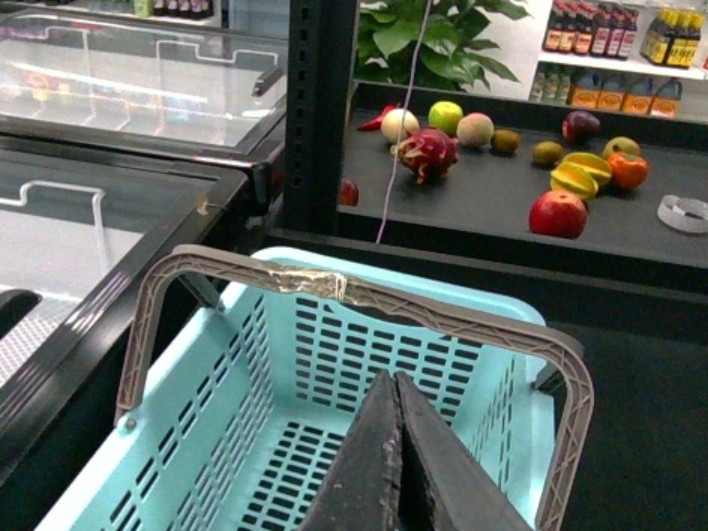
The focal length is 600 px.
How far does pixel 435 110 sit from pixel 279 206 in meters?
0.715

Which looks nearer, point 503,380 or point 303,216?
point 503,380

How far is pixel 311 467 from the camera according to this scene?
622 mm

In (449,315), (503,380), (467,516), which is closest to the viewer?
(467,516)

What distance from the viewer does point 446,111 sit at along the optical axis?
4.858 feet

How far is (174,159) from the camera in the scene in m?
0.870

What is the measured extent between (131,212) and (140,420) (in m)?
0.500

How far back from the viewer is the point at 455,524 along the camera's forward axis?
0.065 metres

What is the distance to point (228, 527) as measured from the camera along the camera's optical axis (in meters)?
0.550

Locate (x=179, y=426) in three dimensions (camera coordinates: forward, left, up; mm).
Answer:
(459, 138, -127)

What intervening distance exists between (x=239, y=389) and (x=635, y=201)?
1.044 m

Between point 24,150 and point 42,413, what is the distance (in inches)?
22.47

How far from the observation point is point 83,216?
84.8 centimetres

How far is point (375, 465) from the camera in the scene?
75 millimetres

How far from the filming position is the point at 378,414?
8.6cm

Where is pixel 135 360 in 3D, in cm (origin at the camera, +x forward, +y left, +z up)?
(39.5, 14.9, -6.4)

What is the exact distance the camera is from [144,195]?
2.722ft

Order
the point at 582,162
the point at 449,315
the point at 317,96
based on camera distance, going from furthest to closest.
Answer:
the point at 582,162
the point at 317,96
the point at 449,315

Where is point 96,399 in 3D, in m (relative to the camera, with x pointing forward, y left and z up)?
(0.502, 0.224, -0.116)

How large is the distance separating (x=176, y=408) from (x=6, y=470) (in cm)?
12.4

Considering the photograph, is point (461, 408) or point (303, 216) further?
point (303, 216)

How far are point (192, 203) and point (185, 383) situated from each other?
35.9 cm

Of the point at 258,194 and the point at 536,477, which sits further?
the point at 258,194
